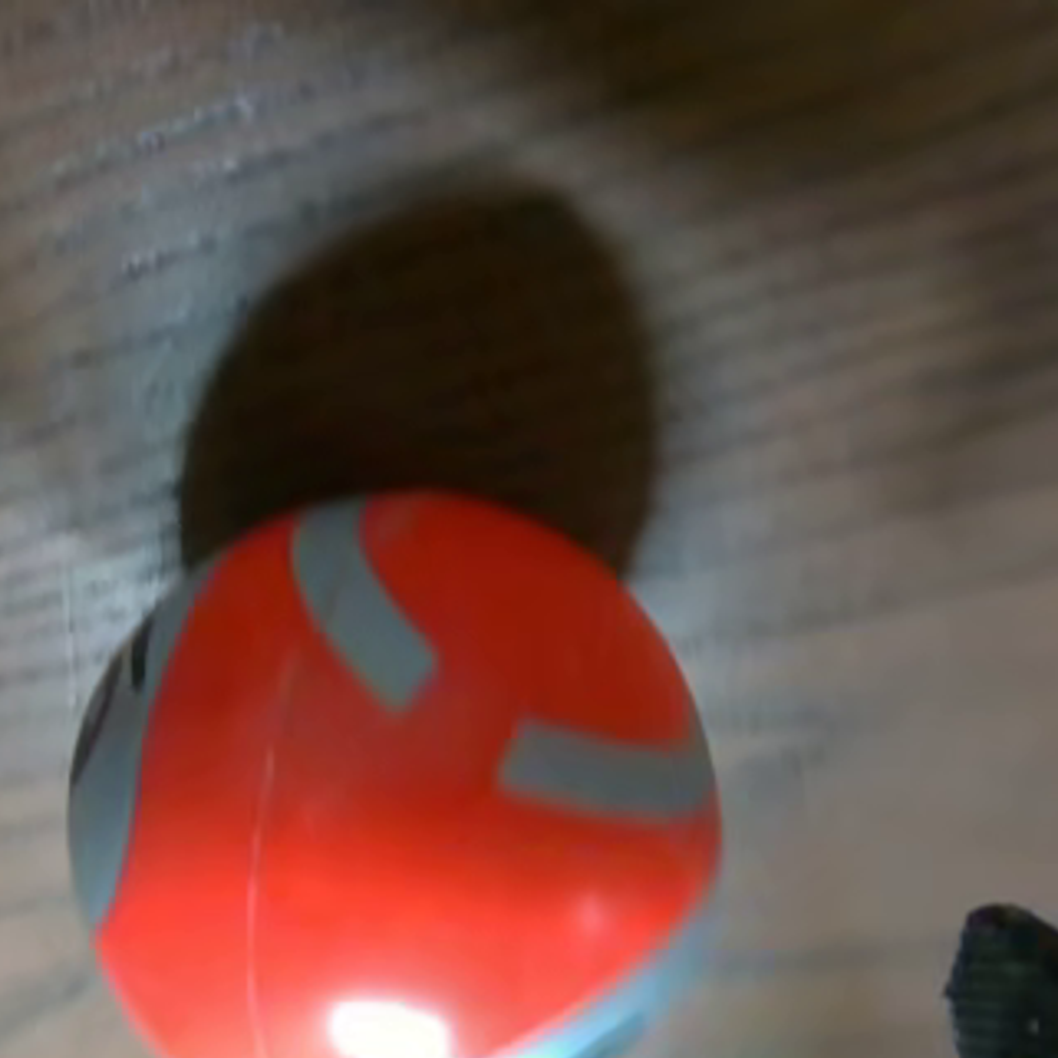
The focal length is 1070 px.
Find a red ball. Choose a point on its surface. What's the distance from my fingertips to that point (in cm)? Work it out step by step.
Where the fingertips would meet: pixel (446, 981), depth ≈ 9.5 cm
Red ball: pixel (397, 825), depth ≈ 8.1 cm
Forward = object depth − fingertip depth = 8.1 − 9.5 = -1.4 cm
Right of the fingertips ≈ -0.4 cm
Down from the fingertips ≈ -1.7 cm
Distance = √(forward² + right² + down²) = √((-1.4)² + (-0.4)² + (-1.7)²) = 2.2 cm
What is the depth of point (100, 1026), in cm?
17.1
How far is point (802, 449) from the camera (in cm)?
11.5
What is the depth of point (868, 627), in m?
0.128
